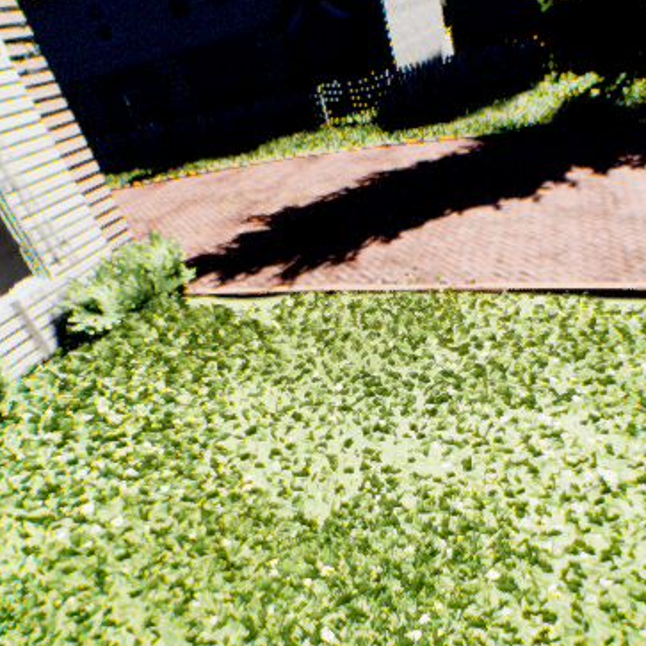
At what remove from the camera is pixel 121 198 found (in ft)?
66.5

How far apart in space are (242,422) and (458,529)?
2.83 meters

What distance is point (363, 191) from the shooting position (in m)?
14.1

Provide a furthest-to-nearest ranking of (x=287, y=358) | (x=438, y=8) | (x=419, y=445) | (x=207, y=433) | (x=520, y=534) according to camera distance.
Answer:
(x=438, y=8)
(x=287, y=358)
(x=207, y=433)
(x=419, y=445)
(x=520, y=534)

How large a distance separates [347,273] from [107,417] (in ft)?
15.7

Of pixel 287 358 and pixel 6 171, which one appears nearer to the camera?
pixel 287 358

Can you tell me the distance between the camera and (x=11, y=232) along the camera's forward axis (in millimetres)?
8727

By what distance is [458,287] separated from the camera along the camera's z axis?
28.1ft

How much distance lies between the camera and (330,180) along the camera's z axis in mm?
15627

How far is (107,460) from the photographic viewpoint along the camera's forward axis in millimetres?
5938

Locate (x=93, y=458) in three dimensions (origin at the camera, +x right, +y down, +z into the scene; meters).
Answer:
(-2.25, 1.38, 5.90)

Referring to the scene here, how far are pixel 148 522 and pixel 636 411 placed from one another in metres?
4.81

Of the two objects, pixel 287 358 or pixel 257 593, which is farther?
pixel 287 358

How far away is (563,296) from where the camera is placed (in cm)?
788

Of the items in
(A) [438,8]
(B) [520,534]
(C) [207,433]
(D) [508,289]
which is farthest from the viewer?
(A) [438,8]

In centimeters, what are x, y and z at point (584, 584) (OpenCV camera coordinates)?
(197, 197, 387)

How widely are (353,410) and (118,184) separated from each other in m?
19.0

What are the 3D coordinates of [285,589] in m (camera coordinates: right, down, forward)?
(-0.28, 2.11, 4.35)

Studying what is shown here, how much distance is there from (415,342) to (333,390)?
1.35 m

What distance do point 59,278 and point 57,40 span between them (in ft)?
80.8

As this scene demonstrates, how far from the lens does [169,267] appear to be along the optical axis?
32.0 ft

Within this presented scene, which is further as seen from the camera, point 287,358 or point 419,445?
point 287,358

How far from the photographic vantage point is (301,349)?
7710 millimetres
